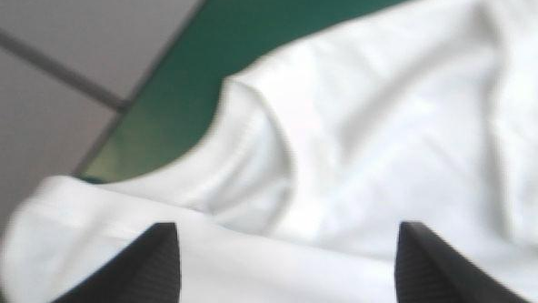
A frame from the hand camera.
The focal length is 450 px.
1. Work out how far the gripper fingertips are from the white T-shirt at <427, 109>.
Approximately 20.4 cm.
